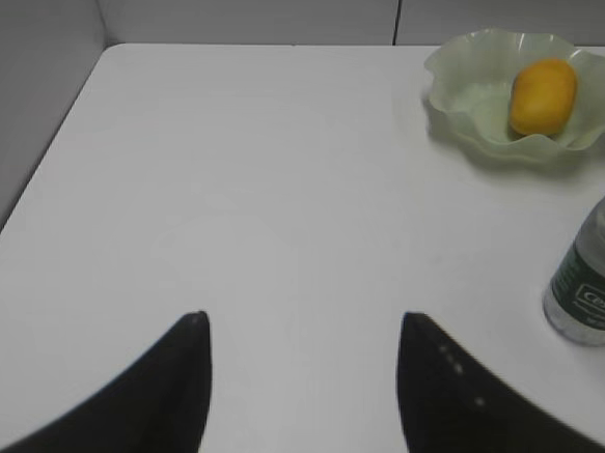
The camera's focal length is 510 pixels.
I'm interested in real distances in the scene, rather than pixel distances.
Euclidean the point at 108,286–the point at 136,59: 14.3 inches
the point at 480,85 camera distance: 24.1 inches
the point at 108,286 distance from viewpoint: 16.8 inches
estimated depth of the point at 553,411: 14.2 inches
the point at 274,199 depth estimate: 19.4 inches
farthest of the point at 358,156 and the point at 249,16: the point at 249,16
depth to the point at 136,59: 26.2 inches
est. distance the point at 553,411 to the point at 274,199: 11.2 inches
